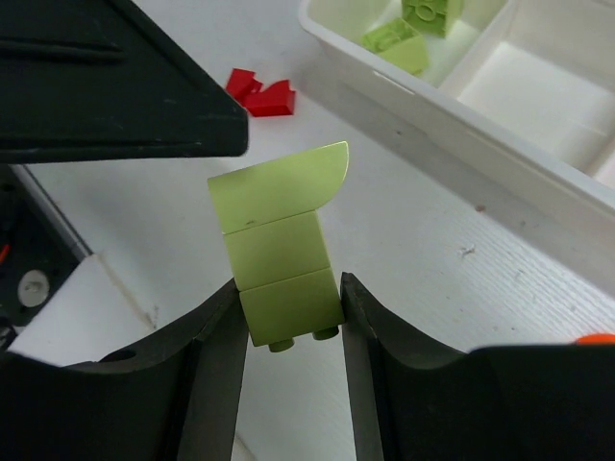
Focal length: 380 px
From the camera's view, to catch the small red lego at (276, 100) before it topples sideways into the yellow-green lego at (396, 40), put the support on its right or left side?
A. right
B. left
Answer:
A
If the yellow-green lego at (396, 40) and the small red lego at (276, 100) swapped places, on which side of the yellow-green lego at (396, 40) would the small red lego at (276, 100) then be in the image, left or right?
A. left
B. right
Answer:
B
